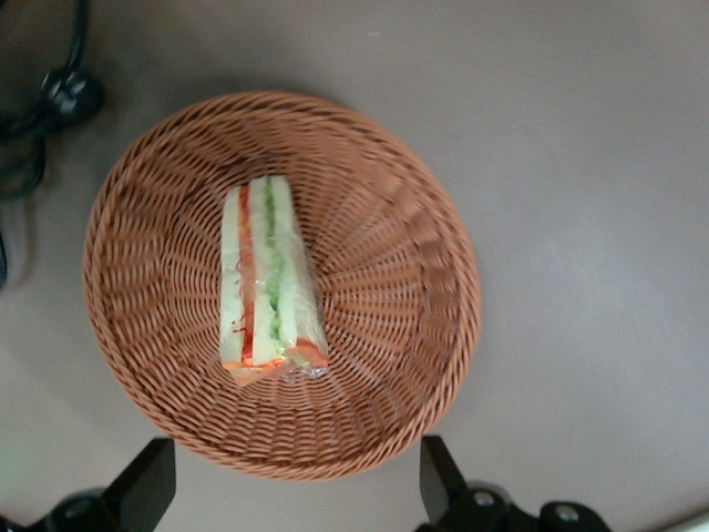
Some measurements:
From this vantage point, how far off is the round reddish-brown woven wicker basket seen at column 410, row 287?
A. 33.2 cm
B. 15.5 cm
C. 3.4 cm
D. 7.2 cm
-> A
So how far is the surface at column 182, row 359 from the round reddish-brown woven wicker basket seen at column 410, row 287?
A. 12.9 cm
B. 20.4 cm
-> B
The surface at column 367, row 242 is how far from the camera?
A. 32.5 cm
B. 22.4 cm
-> A
